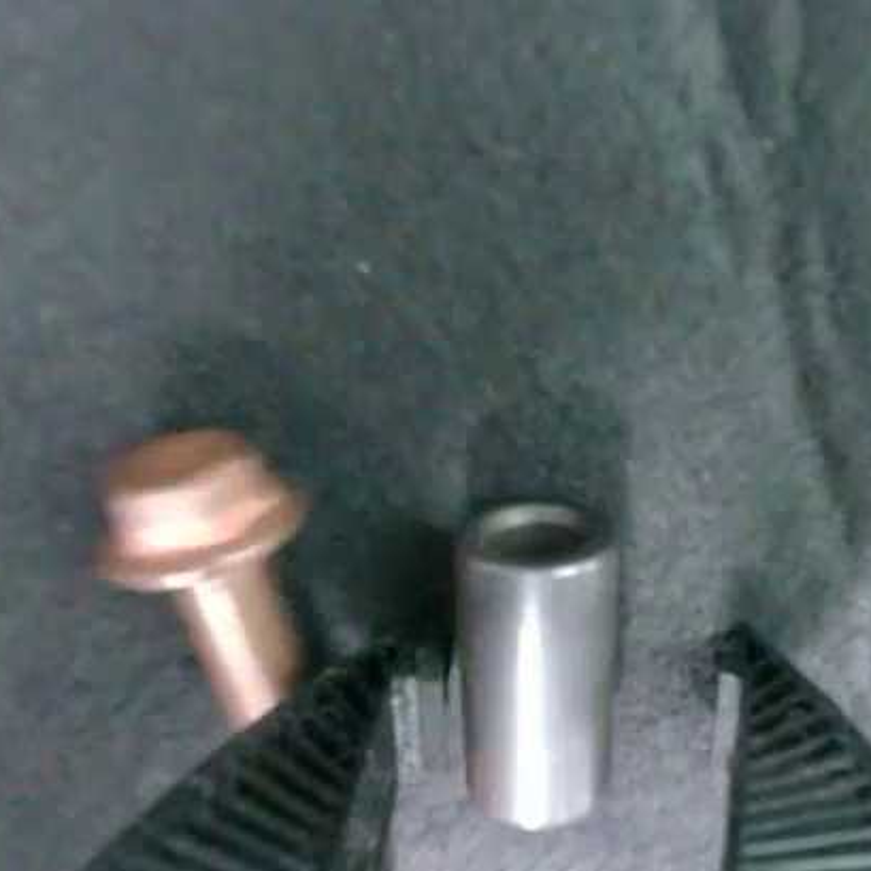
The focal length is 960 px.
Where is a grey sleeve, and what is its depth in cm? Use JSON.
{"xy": [537, 663], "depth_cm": 10.5}
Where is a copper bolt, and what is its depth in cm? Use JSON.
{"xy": [209, 535], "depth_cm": 10.5}
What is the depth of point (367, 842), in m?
0.102
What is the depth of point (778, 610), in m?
0.113
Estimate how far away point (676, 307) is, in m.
0.096
